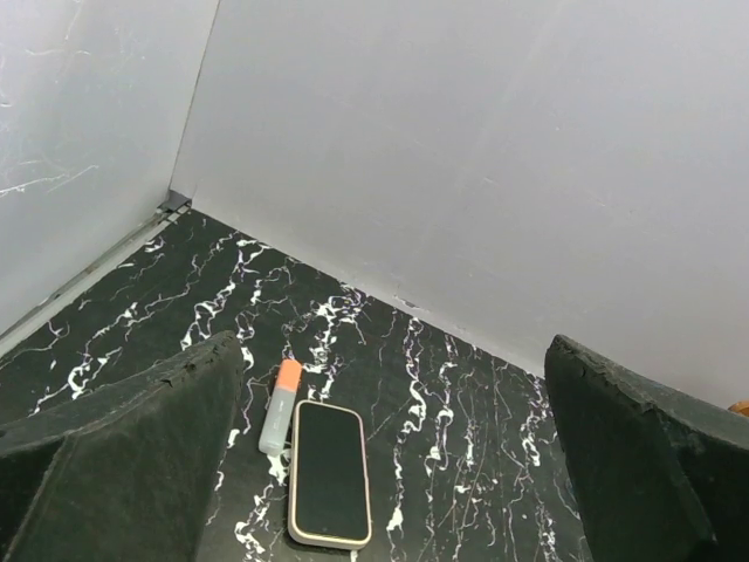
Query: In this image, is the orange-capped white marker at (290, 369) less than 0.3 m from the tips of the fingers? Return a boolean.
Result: false
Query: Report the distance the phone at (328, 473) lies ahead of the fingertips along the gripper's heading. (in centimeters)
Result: 8.8
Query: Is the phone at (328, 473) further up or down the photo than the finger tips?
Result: down
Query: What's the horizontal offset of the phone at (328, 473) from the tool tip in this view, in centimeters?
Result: left: 6.6
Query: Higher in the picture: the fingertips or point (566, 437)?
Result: the fingertips
